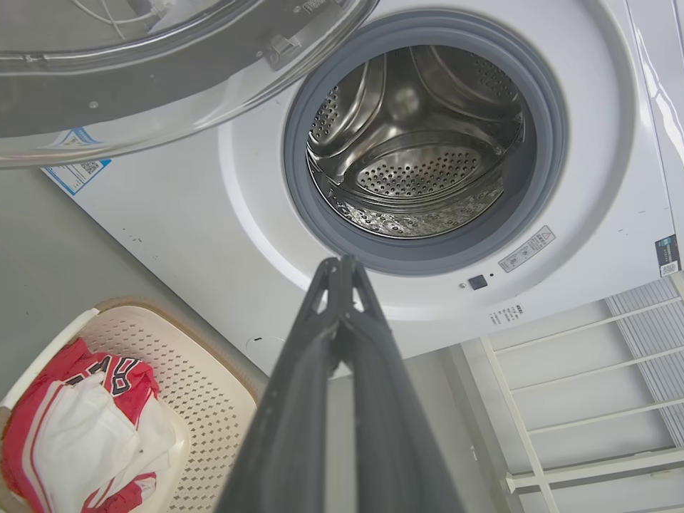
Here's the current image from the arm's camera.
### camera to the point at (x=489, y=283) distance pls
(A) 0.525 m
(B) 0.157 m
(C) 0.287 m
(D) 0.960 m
A

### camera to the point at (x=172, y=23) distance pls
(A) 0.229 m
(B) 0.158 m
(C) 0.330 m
A

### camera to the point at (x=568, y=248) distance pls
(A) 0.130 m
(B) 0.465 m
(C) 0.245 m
B

